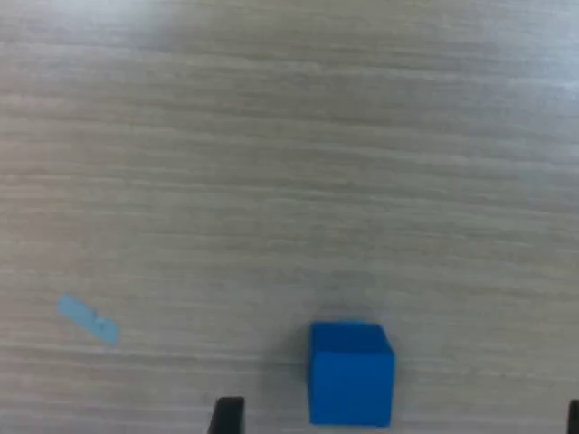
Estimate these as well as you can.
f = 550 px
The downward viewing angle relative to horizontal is 79°.
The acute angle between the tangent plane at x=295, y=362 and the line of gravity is 90°.
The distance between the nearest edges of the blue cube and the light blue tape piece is 6.7 cm.
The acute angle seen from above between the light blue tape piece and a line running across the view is 36°.
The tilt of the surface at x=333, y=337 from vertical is 2°.
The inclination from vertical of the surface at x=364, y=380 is 88°.
